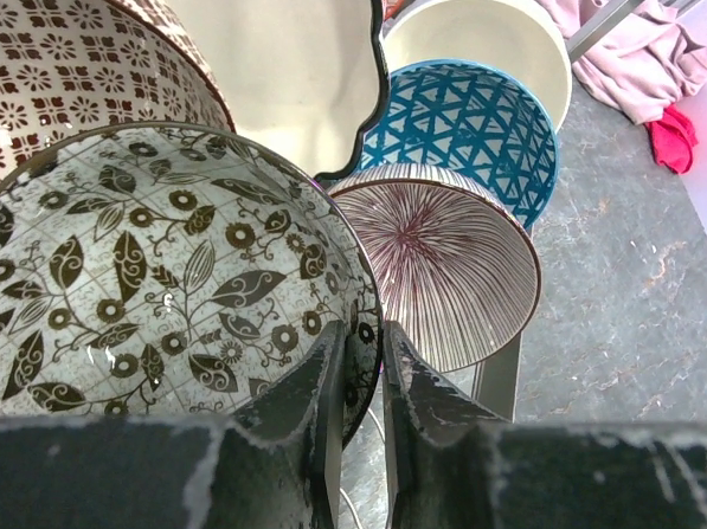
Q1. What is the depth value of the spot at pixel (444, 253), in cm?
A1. I'd estimate 20.5 centimeters.

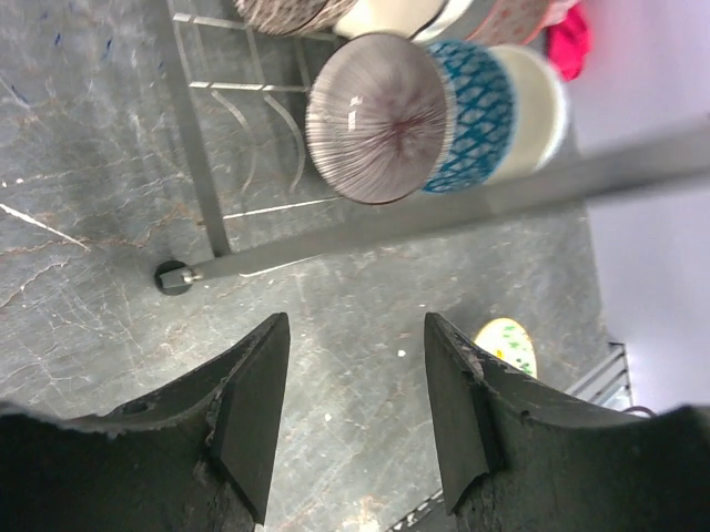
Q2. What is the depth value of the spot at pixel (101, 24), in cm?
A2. I'd estimate 27.2 centimeters.

